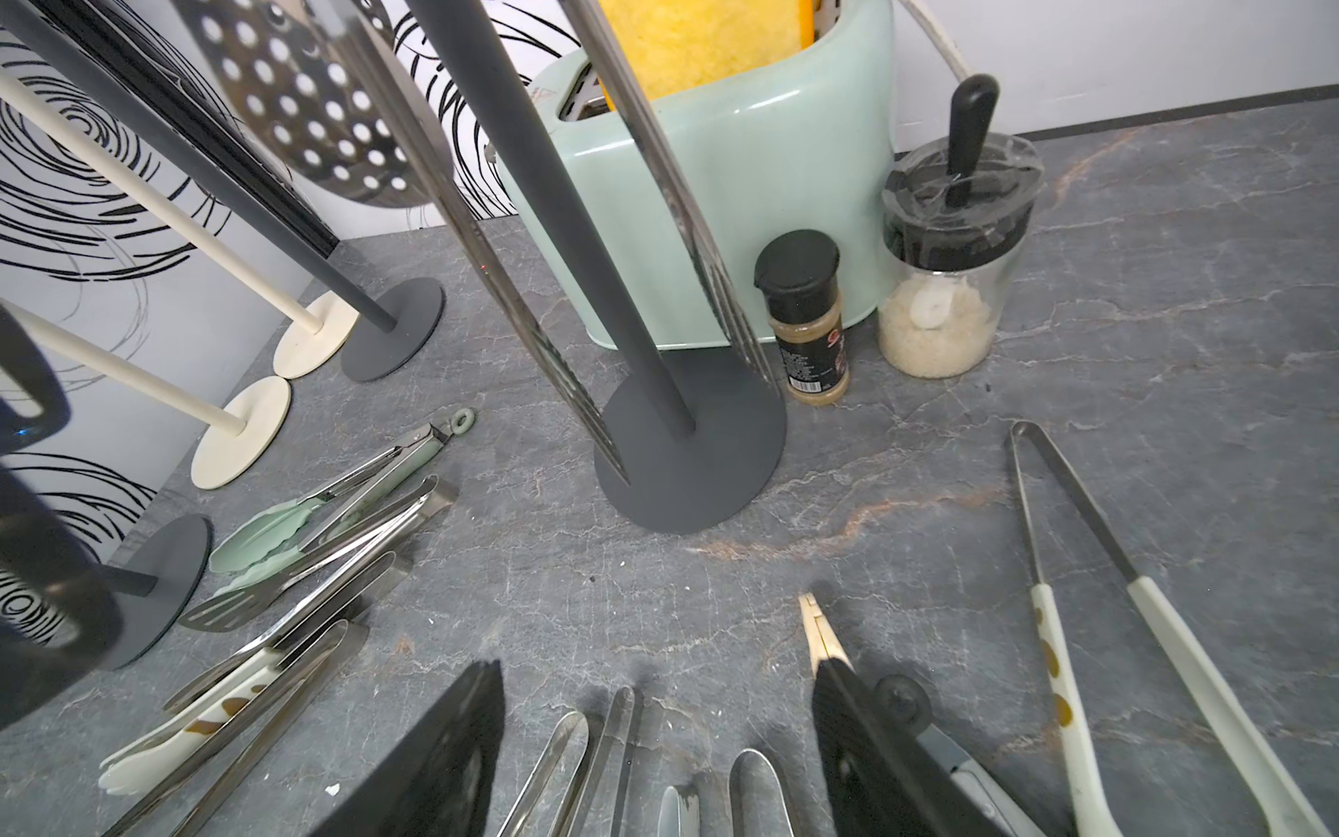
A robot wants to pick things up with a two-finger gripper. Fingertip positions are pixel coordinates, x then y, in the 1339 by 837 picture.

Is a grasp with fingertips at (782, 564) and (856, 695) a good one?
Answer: Yes

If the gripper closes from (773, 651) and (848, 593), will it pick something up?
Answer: Yes

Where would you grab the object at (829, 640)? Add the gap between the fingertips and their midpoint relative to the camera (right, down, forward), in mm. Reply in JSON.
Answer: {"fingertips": [[784, 633], [847, 612]], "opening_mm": 34, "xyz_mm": [83, 100, 244]}

